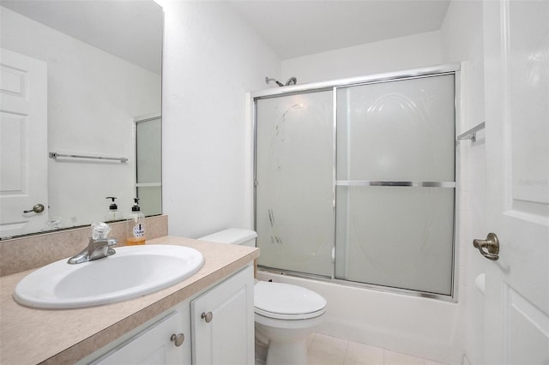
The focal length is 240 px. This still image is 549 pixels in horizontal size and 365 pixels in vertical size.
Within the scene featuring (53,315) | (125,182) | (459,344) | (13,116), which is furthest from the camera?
(459,344)

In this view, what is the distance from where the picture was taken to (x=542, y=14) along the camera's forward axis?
503 millimetres

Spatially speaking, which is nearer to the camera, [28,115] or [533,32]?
[533,32]

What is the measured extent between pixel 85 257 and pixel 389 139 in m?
1.78

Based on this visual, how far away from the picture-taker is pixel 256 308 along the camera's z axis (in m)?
1.35

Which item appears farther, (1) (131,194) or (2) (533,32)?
(1) (131,194)

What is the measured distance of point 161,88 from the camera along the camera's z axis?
1309mm

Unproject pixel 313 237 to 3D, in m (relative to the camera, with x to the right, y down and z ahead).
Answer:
(0.31, 0.44, 1.93)

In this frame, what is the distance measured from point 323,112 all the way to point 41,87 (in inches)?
63.2

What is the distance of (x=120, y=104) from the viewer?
110 centimetres

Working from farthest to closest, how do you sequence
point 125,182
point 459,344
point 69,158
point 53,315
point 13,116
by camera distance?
1. point 459,344
2. point 125,182
3. point 69,158
4. point 13,116
5. point 53,315

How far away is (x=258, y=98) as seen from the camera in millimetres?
2135

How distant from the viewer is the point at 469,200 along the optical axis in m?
1.47

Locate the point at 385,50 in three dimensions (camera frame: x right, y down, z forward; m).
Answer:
(1.08, -1.29, 2.37)

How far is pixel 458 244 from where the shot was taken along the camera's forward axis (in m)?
1.54

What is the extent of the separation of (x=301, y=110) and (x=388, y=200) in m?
0.96

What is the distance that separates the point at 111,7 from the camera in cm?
109

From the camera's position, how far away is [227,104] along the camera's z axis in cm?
187

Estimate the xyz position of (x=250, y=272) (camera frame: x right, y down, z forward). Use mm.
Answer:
(-101, 374, 1010)

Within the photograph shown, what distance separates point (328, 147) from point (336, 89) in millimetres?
441

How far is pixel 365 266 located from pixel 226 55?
188cm

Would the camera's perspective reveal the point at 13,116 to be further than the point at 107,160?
No

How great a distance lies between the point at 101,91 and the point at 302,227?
1.53 meters
